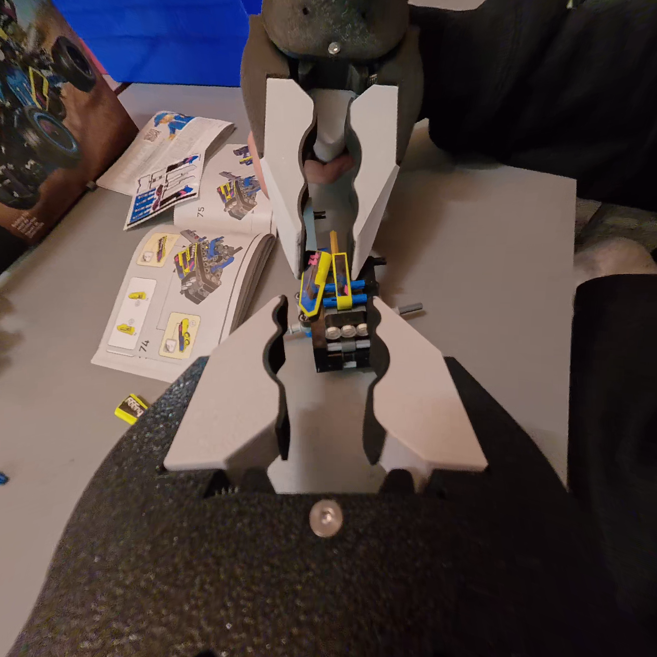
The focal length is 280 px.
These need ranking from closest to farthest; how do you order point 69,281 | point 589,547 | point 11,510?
point 589,547
point 11,510
point 69,281

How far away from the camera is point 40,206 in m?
0.268

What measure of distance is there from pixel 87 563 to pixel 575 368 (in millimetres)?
235

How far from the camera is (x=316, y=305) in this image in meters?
0.147

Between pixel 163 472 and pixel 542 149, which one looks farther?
pixel 542 149

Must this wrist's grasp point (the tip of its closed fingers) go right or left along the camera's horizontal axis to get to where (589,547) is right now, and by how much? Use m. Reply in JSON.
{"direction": "right", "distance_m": 0.125}

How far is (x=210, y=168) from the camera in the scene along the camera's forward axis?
0.276 meters

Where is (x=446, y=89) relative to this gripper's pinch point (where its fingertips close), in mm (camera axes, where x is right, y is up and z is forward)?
(86, 161, 49)

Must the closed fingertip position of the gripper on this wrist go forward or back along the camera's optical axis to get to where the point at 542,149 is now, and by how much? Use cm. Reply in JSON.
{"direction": "forward", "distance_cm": 6.9}

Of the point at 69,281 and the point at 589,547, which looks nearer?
the point at 589,547

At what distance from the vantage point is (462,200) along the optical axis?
23.0 centimetres

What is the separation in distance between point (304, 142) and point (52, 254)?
0.923ft

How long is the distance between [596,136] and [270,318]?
0.276 m

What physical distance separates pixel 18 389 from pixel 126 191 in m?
0.212

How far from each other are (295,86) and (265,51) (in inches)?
0.90

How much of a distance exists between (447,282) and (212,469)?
187 millimetres

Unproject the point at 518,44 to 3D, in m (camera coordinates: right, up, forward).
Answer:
(0.124, 0.185, 0.179)

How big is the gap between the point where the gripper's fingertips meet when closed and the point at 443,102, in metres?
0.189

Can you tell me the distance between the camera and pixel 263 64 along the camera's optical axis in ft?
0.467

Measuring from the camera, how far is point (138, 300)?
8.36 inches

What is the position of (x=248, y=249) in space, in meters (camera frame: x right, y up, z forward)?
(-0.061, 0.060, 0.209)

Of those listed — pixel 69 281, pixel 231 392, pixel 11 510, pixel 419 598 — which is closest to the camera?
pixel 419 598

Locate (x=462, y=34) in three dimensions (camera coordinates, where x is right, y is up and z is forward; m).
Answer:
(0.090, 0.197, 0.185)

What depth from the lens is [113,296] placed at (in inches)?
9.15

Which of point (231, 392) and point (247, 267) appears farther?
point (247, 267)

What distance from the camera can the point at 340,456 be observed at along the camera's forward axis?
0.513 ft

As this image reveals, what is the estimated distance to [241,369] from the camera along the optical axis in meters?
0.089
